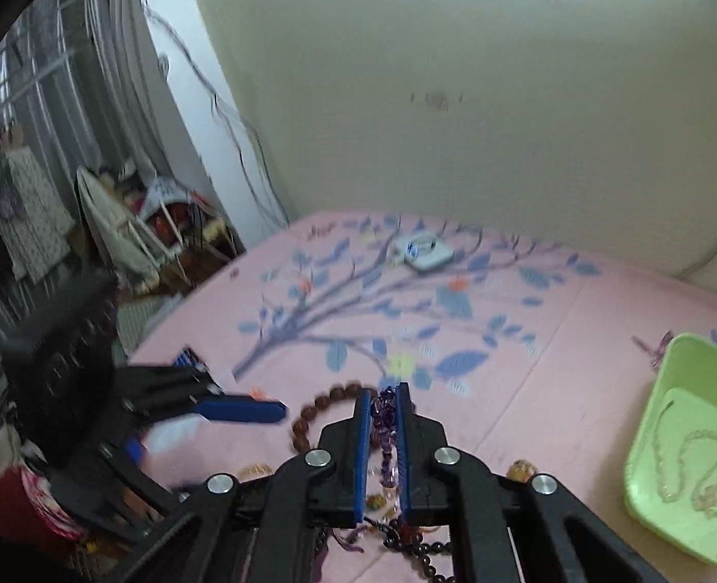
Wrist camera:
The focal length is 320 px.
The straight-line distance between the surface at (x=515, y=195) and the surface at (x=434, y=284) is 17.0 cm.
The front-to-back separation from the surface at (x=611, y=282) back to the surface at (x=530, y=232) is 10.0 cm.
Of the surface at (x=492, y=312) and the surface at (x=515, y=195), the lower depth value goes to the surface at (x=492, y=312).
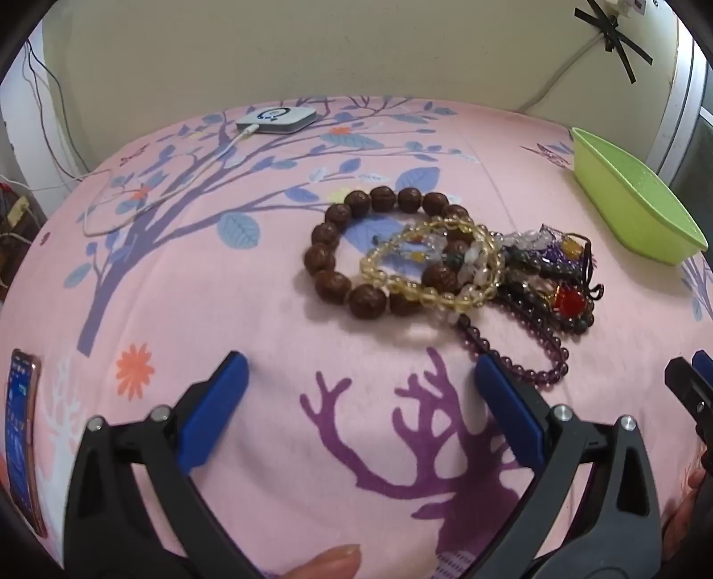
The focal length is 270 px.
The straight-line distance between the surface at (x=287, y=448) and the surface at (x=302, y=489) is 1.8 cm.
Of the surface at (x=272, y=376) and the surface at (x=426, y=65), the lower depth value goes to the surface at (x=272, y=376).
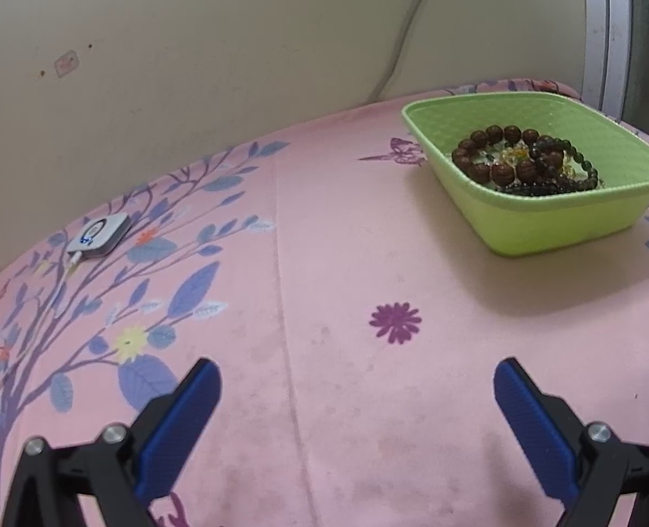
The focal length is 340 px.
The straight-line distance between the surface at (x=133, y=352) and the surface at (x=295, y=526) is 15.0 cm.
Of the surface at (x=207, y=80) and the surface at (x=295, y=526), the lower depth value goes to the surface at (x=295, y=526).
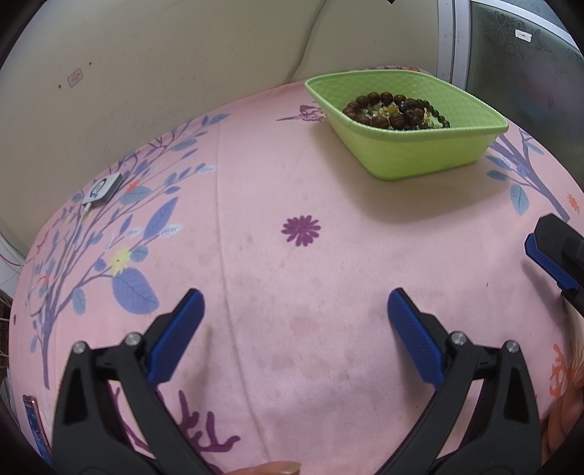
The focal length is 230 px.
The straight-line distance between the surface at (x=478, y=280) and the surface at (x=139, y=209) is 31.1 cm.
Of the surface at (x=139, y=209) and the surface at (x=179, y=167), the lower depth value goes to the surface at (x=139, y=209).
